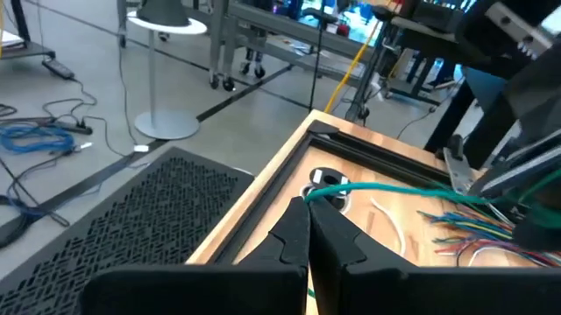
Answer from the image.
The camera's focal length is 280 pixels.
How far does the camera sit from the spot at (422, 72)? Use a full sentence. The picture puts the spot at (422, 72) at a depth of 3.18 meters.
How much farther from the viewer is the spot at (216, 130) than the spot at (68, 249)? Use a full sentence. The range offset of the spot at (216, 130) beyond the spot at (68, 249) is 1.44 meters.
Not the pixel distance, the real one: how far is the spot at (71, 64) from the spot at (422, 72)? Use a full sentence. Measured point to point, the spot at (71, 64) and the spot at (422, 72) are 3.40 meters apart.
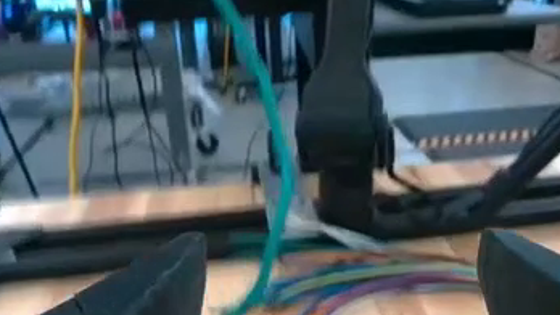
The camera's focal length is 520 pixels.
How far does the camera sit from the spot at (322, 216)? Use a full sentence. The picture puts the spot at (322, 216) at a depth of 0.53 meters.
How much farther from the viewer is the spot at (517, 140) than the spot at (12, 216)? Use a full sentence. The range offset of the spot at (517, 140) beyond the spot at (12, 216) is 1.93 meters.
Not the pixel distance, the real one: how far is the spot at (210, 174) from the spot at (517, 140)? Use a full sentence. Measured point to point, the spot at (210, 174) and the spot at (517, 140) are 1.52 meters apart.
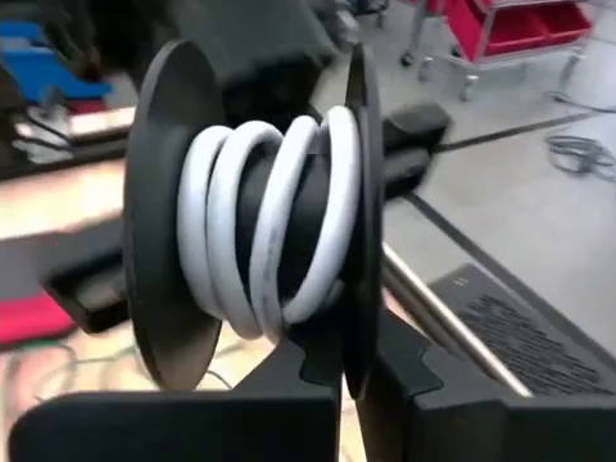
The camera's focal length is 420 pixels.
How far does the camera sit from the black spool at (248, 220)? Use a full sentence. The picture puts the black spool at (248, 220) at a depth of 0.09 meters.
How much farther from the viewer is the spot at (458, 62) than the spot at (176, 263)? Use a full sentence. The range offset of the spot at (458, 62) beyond the spot at (176, 263) is 2.78 meters.
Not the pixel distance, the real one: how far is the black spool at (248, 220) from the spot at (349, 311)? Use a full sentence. Measured point to point, the black spool at (248, 220) and the spot at (349, 311) are 0.03 meters apart.
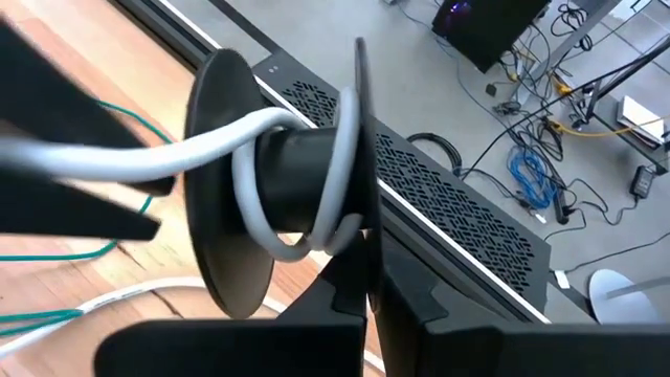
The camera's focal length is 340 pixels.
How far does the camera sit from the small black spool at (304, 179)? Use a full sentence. The picture puts the small black spool at (304, 179) at a depth of 0.08 meters.
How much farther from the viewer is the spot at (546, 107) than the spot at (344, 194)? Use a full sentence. The range offset of the spot at (546, 107) beyond the spot at (344, 194) is 1.98 meters.
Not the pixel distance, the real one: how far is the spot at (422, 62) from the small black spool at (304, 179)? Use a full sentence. Measured point to point, the spot at (422, 62) and the small black spool at (304, 179) are 1.97 meters apart.
